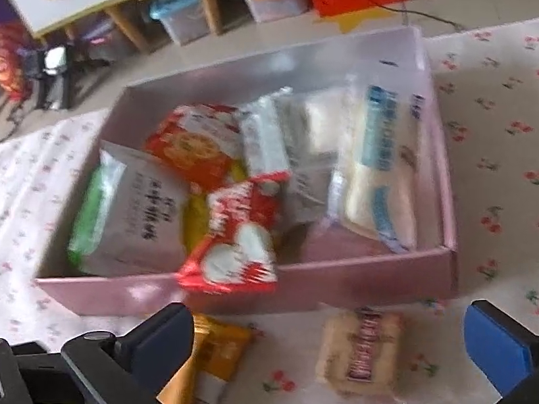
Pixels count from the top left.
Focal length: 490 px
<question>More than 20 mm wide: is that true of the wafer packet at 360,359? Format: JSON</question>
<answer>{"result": true}</answer>
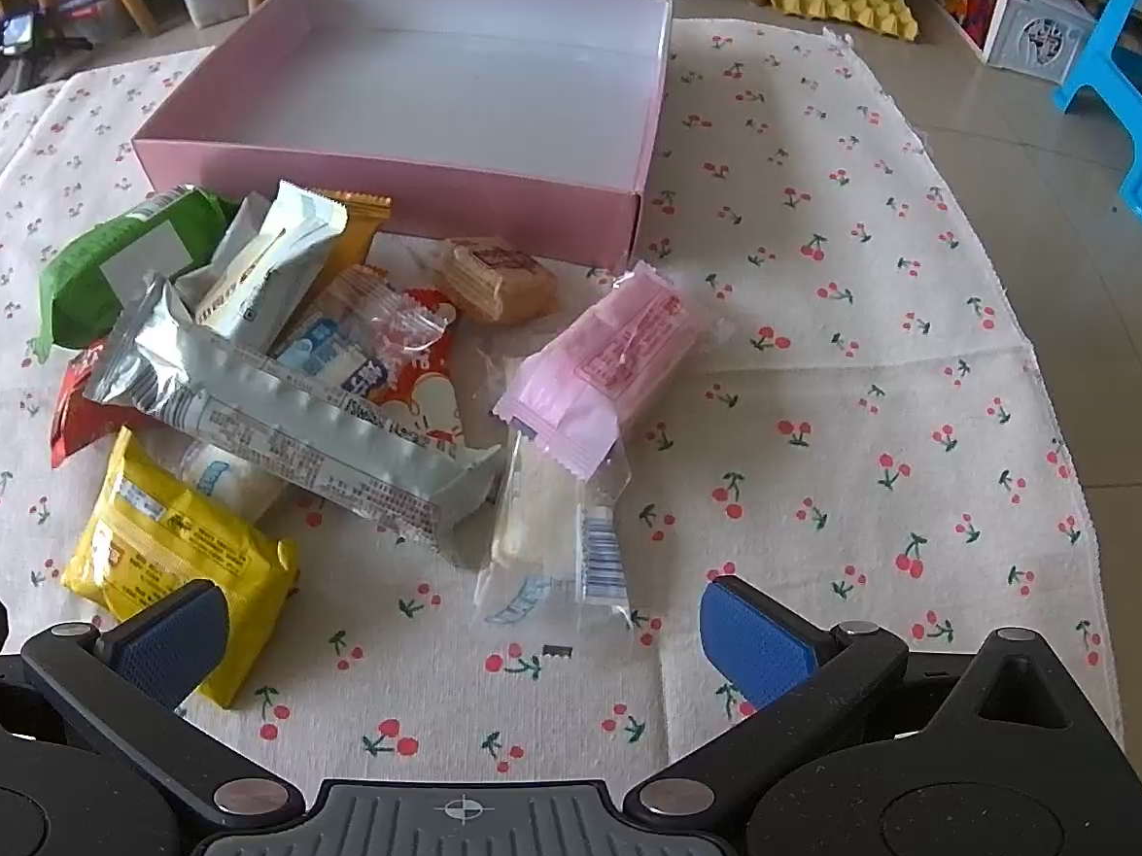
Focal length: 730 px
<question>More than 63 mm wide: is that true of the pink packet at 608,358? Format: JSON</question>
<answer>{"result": false}</answer>
